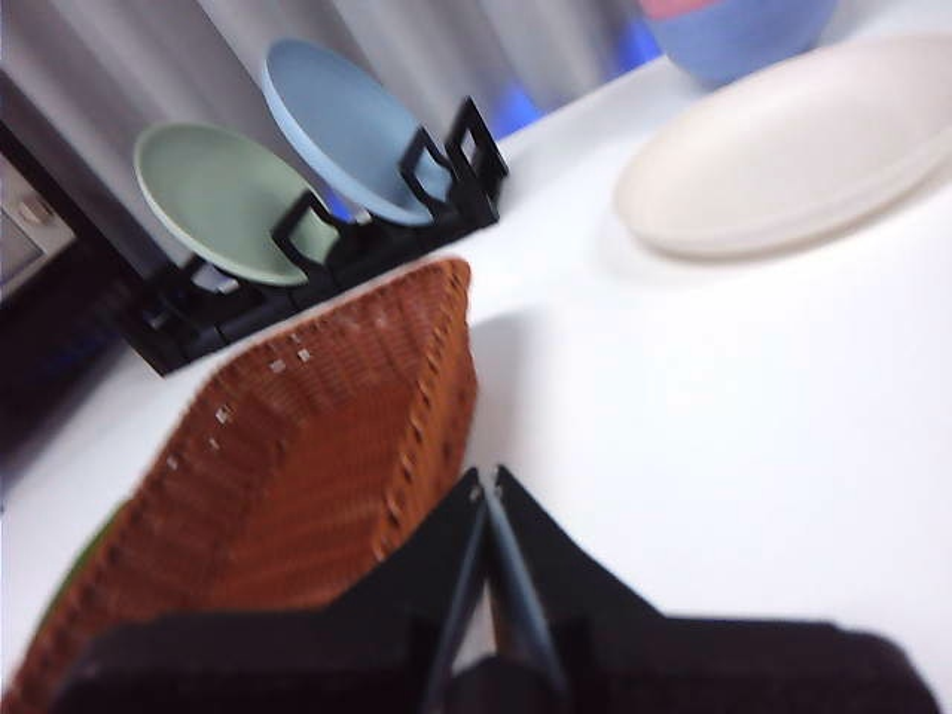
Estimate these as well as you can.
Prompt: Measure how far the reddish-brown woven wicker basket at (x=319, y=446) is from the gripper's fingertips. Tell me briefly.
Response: Something like 30.0 centimeters.

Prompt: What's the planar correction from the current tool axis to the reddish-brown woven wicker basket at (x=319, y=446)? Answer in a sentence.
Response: You'd move 10.3 centimeters left and 13.0 centimeters down.

